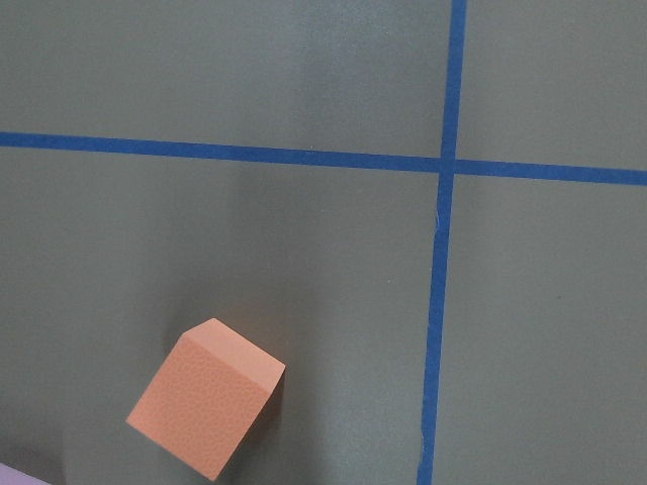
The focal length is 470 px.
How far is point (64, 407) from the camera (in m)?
0.331
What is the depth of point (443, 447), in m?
0.320
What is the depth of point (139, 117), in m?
0.328
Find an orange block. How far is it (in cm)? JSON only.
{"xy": [214, 383], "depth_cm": 25.5}
